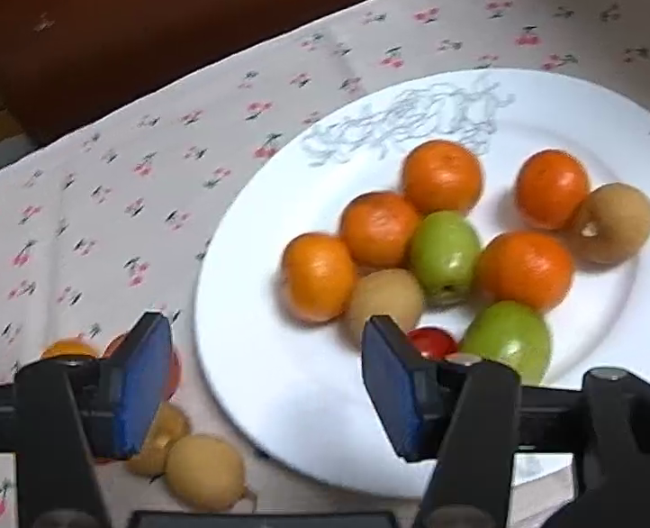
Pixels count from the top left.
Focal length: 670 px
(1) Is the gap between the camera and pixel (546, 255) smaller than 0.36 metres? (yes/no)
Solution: yes
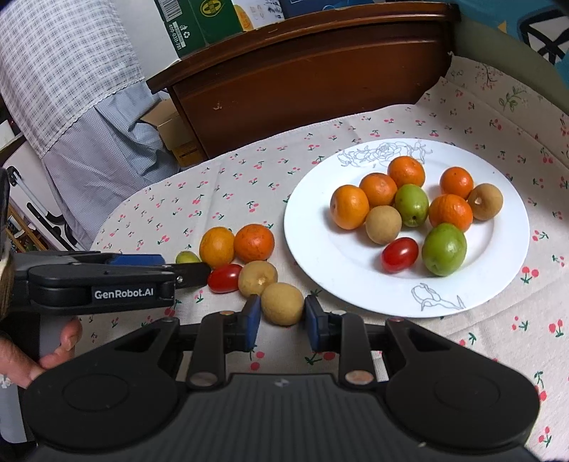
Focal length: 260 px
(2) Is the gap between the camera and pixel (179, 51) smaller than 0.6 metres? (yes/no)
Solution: yes
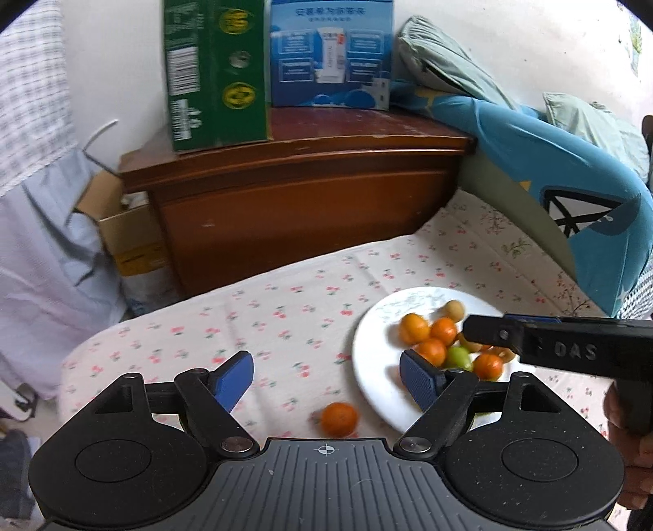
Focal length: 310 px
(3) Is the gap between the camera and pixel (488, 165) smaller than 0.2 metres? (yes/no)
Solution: no
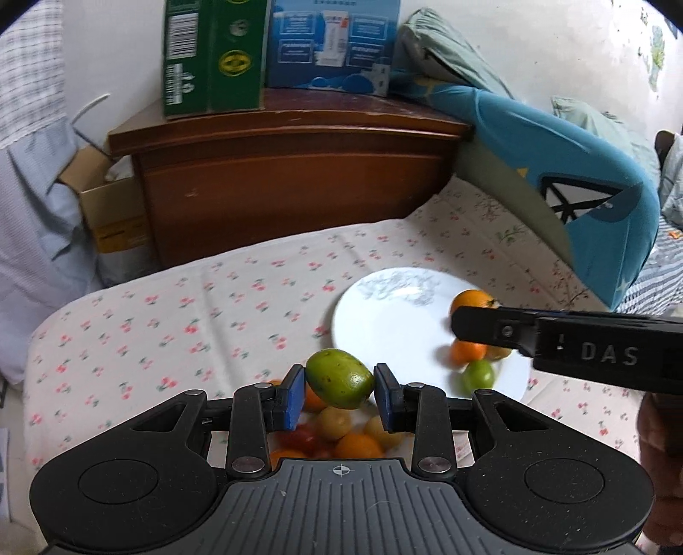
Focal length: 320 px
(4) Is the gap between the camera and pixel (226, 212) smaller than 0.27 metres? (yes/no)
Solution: no
